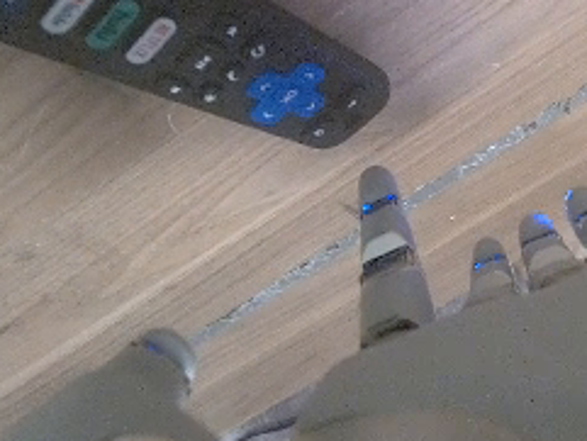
The spot at <37, 152> and the remote located at <123, 15> sit about 7.7 cm from each other.
The camera sees the remote located at <123, 15> at a depth of 15.1 cm.
Comparing the spot at <118, 286> with the spot at <349, 259>, the object at greater depth is the spot at <349, 259>.
In this image, the depth of the spot at <339, 67> is roughly 18.4 cm.
From the look of it, the spot at <37, 152> is 21.2 cm from the camera.
In this image, the depth of the spot at <225, 257> is roughly 31.7 cm.
The direct distance between the spot at <456, 166> and the spot at <339, 67> works out to 15.3 cm.
From the look of it, the spot at <456, 166> is 31.3 cm from the camera.
